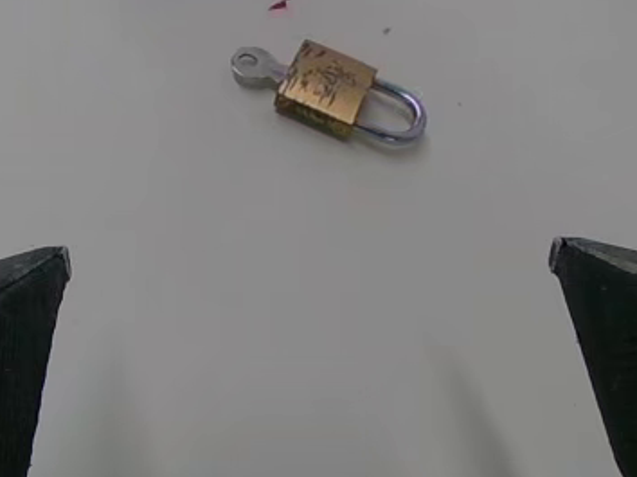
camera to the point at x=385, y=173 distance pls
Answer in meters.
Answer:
0.199 m.
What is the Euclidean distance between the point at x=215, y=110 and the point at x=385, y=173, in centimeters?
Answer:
5.1 cm.
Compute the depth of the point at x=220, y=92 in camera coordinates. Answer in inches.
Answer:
7.8 in.
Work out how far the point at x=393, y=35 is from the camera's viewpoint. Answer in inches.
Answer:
8.8 in.
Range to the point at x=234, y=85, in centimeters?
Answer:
20.0 cm.
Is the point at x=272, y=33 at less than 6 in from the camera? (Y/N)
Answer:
N.
